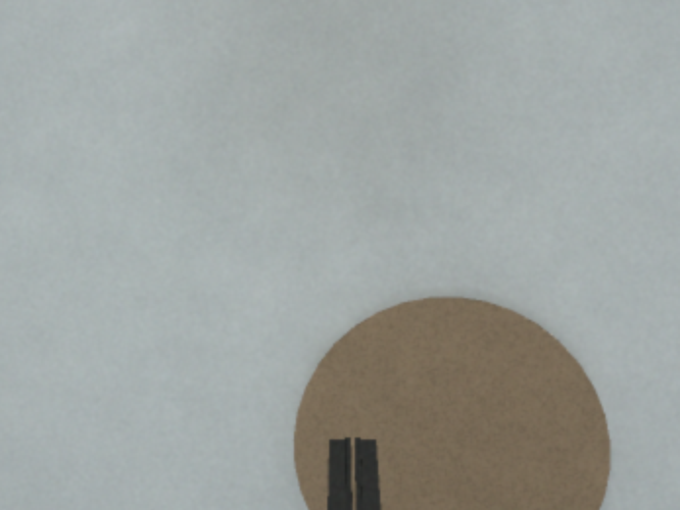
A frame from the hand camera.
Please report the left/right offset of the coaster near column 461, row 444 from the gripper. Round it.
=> right 3 centimeters
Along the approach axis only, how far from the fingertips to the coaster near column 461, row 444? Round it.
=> 6 centimeters
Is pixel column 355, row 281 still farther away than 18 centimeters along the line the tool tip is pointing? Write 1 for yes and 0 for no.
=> 0
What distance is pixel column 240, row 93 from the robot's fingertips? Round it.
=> 12 centimeters
